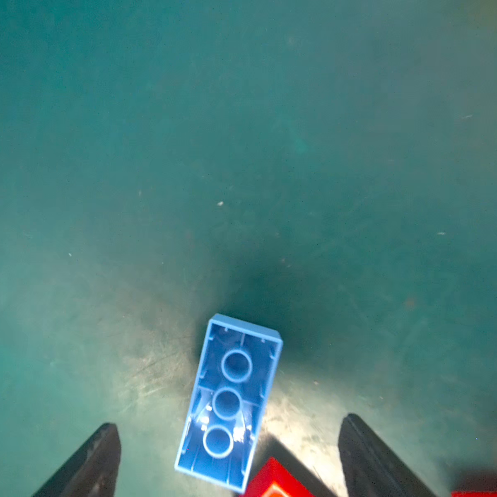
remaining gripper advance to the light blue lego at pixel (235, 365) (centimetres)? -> 2.8 centimeters
